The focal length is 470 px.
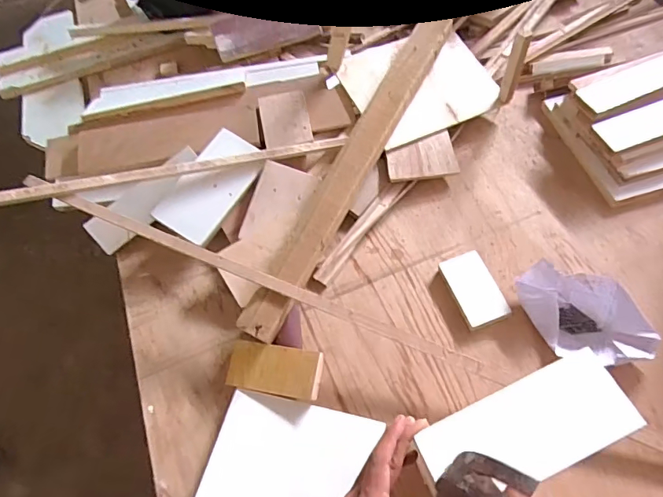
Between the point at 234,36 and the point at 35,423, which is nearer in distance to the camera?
the point at 234,36

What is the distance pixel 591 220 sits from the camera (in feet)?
2.385

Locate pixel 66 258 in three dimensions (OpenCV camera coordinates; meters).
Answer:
(-0.977, 0.036, 1.811)

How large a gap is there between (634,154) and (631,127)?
50 mm

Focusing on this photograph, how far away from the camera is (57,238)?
183.3cm

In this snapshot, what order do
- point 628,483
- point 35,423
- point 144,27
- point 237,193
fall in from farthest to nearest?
point 35,423
point 144,27
point 237,193
point 628,483

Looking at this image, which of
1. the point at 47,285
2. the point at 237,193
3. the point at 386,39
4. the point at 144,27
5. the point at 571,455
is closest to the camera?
the point at 571,455

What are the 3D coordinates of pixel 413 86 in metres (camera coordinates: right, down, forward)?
(0.144, -0.284, 0.816)

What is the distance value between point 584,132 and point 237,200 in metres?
0.588

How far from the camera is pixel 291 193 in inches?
30.72

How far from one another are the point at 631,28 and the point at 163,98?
95.9 cm

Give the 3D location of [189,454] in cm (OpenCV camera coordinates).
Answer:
(-18.7, 27.2, 63.5)

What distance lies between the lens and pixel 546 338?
0.640 meters

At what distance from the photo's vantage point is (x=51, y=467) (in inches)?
56.53

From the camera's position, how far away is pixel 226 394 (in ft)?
2.203

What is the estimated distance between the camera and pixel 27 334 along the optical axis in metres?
1.687

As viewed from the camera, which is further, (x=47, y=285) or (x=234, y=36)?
(x=47, y=285)

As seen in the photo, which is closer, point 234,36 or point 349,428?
point 349,428

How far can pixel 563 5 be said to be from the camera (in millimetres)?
1024

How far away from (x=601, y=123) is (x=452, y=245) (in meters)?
0.324

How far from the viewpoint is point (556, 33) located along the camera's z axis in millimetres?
922

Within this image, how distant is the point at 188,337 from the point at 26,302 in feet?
4.302

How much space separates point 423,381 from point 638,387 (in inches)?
11.16
